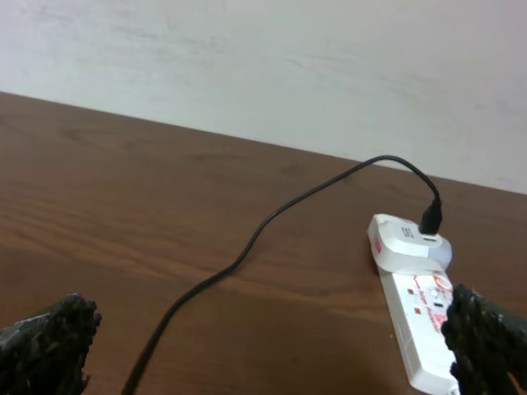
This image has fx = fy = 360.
Question: distance left right from fingers to the white adapter seen at x=412, y=254 in millimeters? Number only. Use signs: + is right.
Answer: +138

Question: If the hand keeps moving straight where it points, how far until the fingertips are level with the white adapter seen at x=412, y=254 in millimeters? Number only.
Answer: 205

